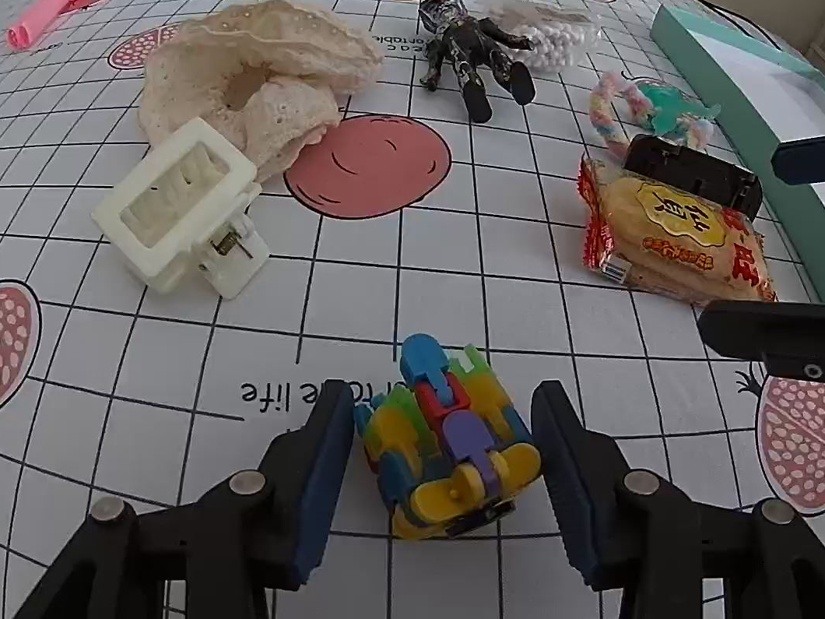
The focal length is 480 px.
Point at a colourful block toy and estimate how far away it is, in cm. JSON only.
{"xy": [451, 450], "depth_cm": 9.2}
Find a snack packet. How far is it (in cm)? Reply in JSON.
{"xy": [658, 239], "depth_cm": 15.9}
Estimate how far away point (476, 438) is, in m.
0.094
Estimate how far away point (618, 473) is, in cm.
8.0
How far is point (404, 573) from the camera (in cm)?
10.7
